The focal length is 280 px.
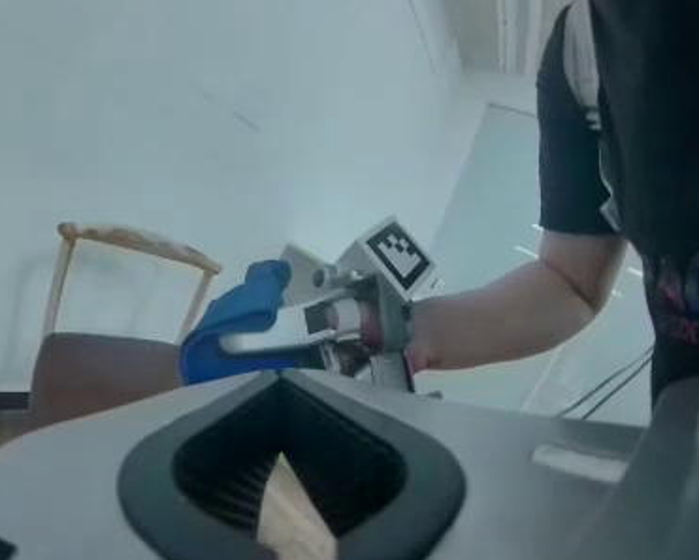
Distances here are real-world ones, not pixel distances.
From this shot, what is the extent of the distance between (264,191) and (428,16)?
1.619 meters

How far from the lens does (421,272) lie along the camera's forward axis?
0.838ft

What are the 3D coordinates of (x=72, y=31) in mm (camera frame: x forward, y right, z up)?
(250, -513, 488)

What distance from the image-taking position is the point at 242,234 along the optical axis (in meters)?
0.934

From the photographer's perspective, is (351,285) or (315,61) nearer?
(351,285)

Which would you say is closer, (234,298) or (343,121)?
(234,298)

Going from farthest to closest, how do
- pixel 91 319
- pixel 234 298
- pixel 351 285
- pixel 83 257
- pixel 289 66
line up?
pixel 289 66 > pixel 91 319 > pixel 83 257 > pixel 351 285 > pixel 234 298

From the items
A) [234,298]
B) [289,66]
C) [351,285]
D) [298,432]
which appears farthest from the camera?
[289,66]

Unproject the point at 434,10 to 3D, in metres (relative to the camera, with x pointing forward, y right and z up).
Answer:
(1.412, 0.677, 1.689)

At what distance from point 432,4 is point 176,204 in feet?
6.526

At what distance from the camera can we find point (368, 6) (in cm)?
93.0

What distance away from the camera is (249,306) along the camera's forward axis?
0.184 metres

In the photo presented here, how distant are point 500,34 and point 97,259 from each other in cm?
270.7

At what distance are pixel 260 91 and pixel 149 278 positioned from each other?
675 mm

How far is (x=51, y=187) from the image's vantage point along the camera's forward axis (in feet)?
1.213

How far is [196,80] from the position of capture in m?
0.543

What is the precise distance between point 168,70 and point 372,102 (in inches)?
39.49

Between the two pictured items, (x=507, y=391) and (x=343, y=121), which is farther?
(x=507, y=391)

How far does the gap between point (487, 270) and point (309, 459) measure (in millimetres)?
2079

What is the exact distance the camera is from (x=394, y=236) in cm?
25.8

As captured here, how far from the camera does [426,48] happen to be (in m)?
1.489

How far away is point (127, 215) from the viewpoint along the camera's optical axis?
0.556 metres

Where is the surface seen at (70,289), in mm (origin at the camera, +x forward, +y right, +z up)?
(499, -685, -51)
